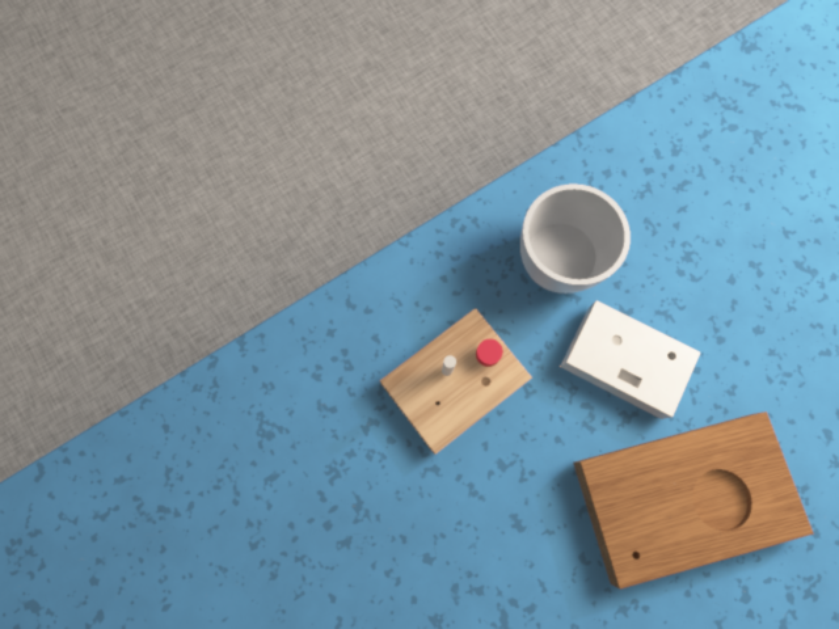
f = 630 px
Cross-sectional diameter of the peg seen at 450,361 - 9 millimetres
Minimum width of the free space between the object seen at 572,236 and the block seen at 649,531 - 127 millimetres
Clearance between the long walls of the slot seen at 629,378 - 9 millimetres
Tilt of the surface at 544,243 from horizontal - 0°
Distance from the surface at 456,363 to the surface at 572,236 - 151 millimetres
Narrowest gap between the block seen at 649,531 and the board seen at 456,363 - 72 millimetres
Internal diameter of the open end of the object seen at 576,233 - 74 millimetres
